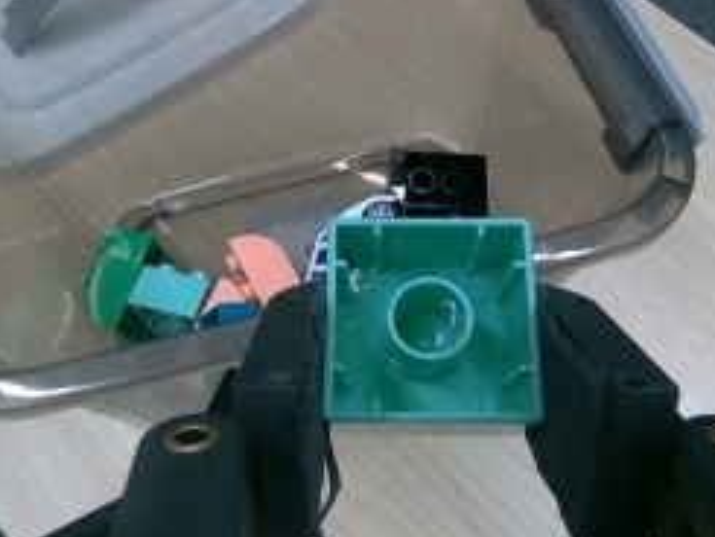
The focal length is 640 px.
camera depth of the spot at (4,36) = 9.4 inches
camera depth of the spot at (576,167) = 9.8 inches
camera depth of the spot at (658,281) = 12.4 inches
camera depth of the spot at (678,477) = 2.6 inches
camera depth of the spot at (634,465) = 2.8 inches
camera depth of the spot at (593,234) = 7.1 inches
